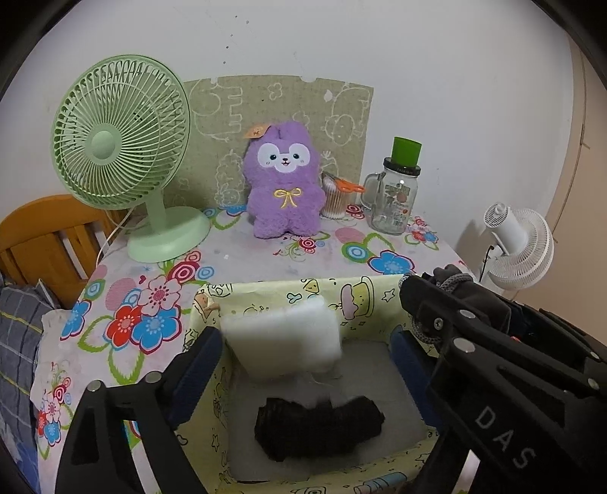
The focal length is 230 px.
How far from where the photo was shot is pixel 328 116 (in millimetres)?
410

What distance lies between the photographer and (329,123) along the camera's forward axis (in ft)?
1.378

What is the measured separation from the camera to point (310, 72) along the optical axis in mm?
342

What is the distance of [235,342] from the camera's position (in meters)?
0.177

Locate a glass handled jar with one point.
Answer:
[395,198]

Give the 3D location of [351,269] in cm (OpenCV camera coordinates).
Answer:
(6.9, 0.6, 35.3)

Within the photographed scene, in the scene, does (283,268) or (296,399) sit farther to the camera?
(283,268)

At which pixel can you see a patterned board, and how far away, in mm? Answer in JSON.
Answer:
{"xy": [342, 110], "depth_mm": 405}

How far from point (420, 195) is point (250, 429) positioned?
0.638 metres

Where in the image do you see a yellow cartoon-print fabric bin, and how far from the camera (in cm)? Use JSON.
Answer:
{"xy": [353, 300], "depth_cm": 19.7}

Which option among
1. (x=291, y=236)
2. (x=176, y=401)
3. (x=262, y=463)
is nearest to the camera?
(x=176, y=401)

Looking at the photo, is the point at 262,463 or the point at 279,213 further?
the point at 279,213

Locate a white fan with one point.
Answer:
(520, 247)

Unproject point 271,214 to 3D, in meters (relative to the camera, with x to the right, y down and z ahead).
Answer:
(-0.057, -0.083, 0.376)

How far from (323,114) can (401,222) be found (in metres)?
0.269

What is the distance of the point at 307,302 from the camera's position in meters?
0.185

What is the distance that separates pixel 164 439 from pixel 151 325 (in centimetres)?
25.4

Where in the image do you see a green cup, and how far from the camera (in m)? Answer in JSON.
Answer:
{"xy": [407, 151], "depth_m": 0.348}

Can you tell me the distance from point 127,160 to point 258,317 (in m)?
0.241

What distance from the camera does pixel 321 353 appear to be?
0.194 metres

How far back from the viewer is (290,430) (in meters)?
0.141

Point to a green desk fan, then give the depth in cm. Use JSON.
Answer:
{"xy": [121, 152], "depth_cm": 18.5}

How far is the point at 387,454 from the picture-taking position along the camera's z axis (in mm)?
148
